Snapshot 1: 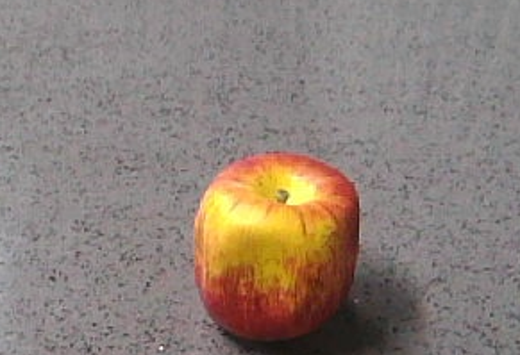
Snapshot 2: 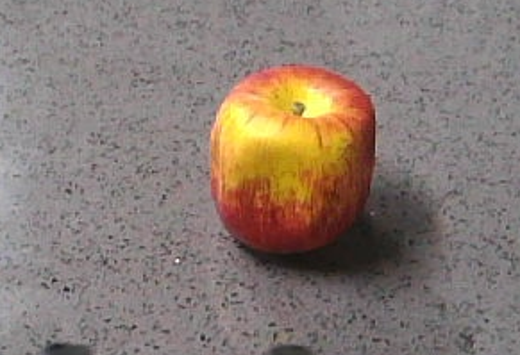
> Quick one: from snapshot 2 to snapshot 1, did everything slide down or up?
down
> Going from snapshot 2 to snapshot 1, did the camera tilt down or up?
up
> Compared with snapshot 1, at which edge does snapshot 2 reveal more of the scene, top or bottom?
bottom
